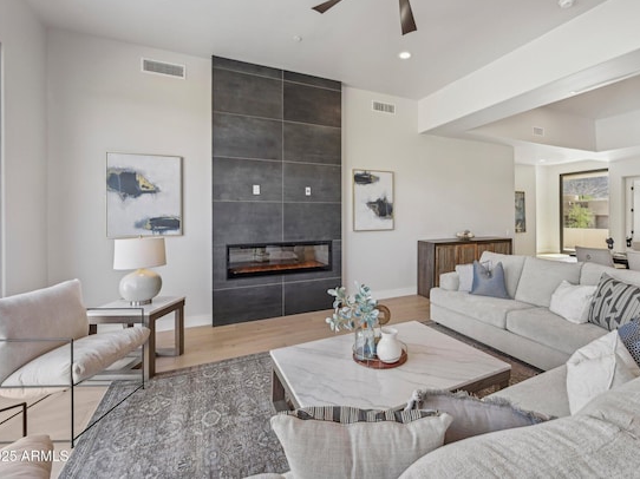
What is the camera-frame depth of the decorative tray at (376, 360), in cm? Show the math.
Edges: (359, 364), (406, 346)
True span parallel to the image plane: about 31.3 cm
Span in the image = sqrt((406 - 359)^2 + (364 - 346)^2) = 50 px
Focal length: about 320 px
Distance from the camera = focal length * true span / span in the image = 320 * 31.3 / 50 = 200.3 cm
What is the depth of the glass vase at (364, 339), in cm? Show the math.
Edges: (366, 323), (361, 361)
True span parallel to the image plane: about 24.7 cm
Span in the image = sqrt((366 - 361)^2 + (361 - 323)^2) = 38 px
Distance from the camera = focal length * true span / span in the image = 320 * 24.7 / 38 = 208.0 cm
